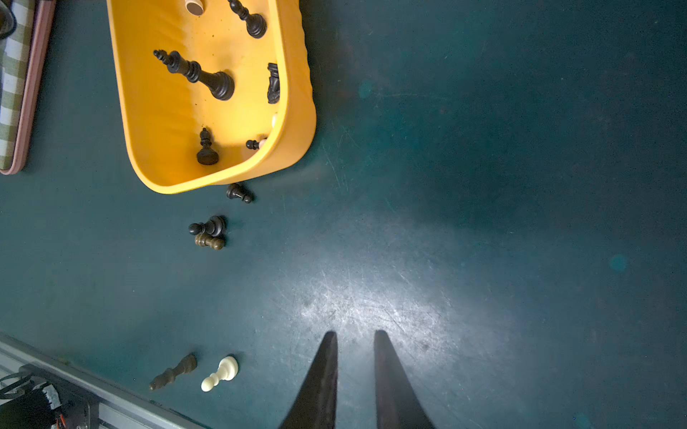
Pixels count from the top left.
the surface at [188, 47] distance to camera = 10.4 inches
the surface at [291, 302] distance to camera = 9.4 inches
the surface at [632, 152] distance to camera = 6.1 inches
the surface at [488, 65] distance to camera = 7.1 inches
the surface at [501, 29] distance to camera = 6.9 inches
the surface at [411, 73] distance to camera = 7.8 inches
